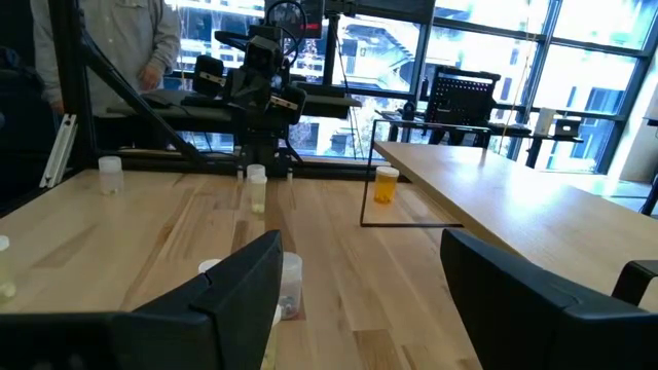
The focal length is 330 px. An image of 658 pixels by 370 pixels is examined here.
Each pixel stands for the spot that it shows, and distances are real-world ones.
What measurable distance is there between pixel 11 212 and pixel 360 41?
322.9 cm

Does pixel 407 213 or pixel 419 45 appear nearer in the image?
pixel 407 213

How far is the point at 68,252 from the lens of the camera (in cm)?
39.9

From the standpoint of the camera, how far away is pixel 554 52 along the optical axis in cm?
352.9

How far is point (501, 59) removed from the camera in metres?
3.475

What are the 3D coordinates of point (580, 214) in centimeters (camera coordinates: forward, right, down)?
(30.0, 22.1, 2.5)

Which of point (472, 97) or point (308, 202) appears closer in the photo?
point (308, 202)

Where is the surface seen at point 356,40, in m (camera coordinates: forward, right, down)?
(3.256, 0.198, -1.434)

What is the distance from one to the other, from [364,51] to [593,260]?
3.380 m

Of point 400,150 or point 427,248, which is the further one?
point 427,248

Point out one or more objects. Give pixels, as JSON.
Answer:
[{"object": "clear bottle", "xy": [289, 283]}]

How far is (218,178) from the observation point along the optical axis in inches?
27.32

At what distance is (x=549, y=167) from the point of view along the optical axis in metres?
3.752

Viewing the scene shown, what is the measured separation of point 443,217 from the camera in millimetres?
634

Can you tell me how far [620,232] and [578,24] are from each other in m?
4.308

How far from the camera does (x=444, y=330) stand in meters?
0.350

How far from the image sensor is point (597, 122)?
384.8cm

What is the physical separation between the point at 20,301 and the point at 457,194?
0.432m
